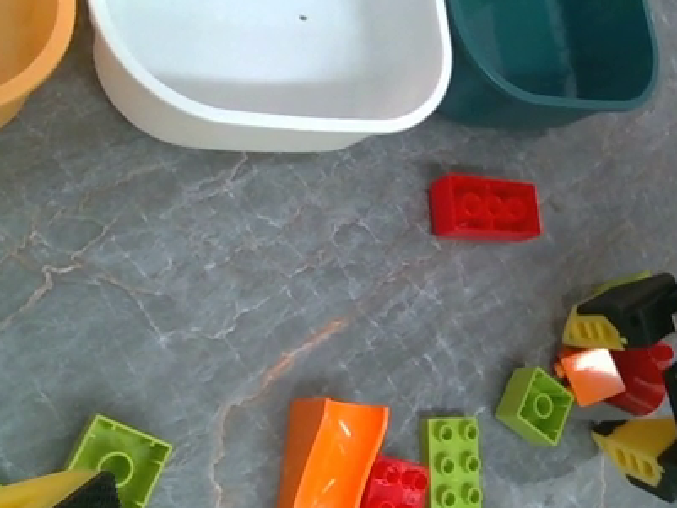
In the real scene, the surface at (316, 233) and the surface at (198, 93) are separated by 8.8cm, point to point.
Looking at the surface at (97, 414) and the surface at (466, 370), the one further back is the surface at (466, 370).
The surface at (125, 275) appears at a camera distance of 29.4cm.
Between the surface at (551, 56) and the surface at (316, 233), the more distant from the lens is the surface at (551, 56).
Relative to the camera, the surface at (576, 453) sits at a depth of 38.8cm.
From the look of it, the surface at (198, 93) is 32.4cm from the camera.
